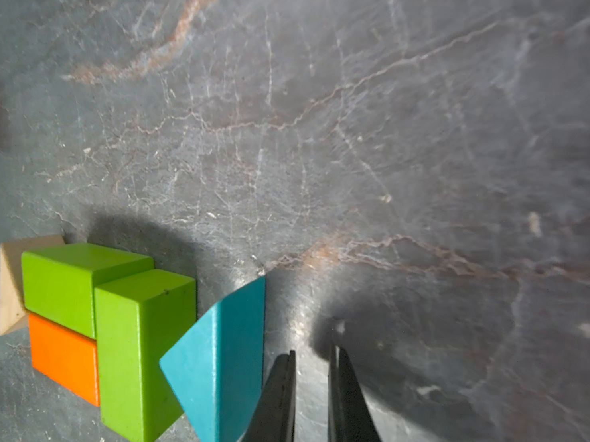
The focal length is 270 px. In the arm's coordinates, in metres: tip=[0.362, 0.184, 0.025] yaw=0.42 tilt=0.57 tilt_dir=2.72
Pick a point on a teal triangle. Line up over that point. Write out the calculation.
Teal triangle: at (212, 364)
Where the gripper would land: (331, 359)
Offset right in the picture ≈ -0.032 m
Offset up in the picture ≈ 0.006 m
Picture right, in the arm's axes = (cos(yaw), sin(yaw)) = (cos(0.42), sin(0.42)) = (0.913, 0.408)
Picture up, in the arm's axes = (-sin(yaw), cos(yaw)) = (-0.408, 0.913)
Move = offset right × picture right + offset up × picture up = -0.032 × (0.913, 0.408) + 0.006 × (-0.408, 0.913) = (-0.032, -0.008) m
Goal = tip + move = (0.362, 0.184) + (-0.032, -0.008) = (0.330, 0.176) m
Distance to move = √((-0.032)² + (-0.008)²) = 0.033 m
Lined up before moving (within 0.02 m)? 0.033 ≥ 0.02, so no
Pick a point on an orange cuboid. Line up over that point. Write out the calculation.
Orange cuboid: at (63, 352)
Where the gripper would land: (331, 359)
Offset right in the picture ≈ -0.127 m
Offset up in the picture ≈ -0.010 m (measured parallel to the ground, though from here the point appears above the landing spot)
Picture right, in the arm's axes = (cos(yaw), sin(yaw)) = (cos(0.42), sin(0.42)) = (0.913, 0.408)
Picture up, in the arm's axes = (-sin(yaw), cos(yaw)) = (-0.408, 0.913)
Move = offset right × picture right + offset up × picture up = -0.127 × (0.913, 0.408) + (-0.010) × (-0.408, 0.913) = (-0.112, -0.061) m
Goal = tip + move = (0.362, 0.184) + (-0.112, -0.061) = (0.250, 0.123) m
Distance to move = √((-0.112)² + (-0.061)²) = 0.128 m
Lined up before moving (within 0.02 m)? 0.128 ≥ 0.02, so no
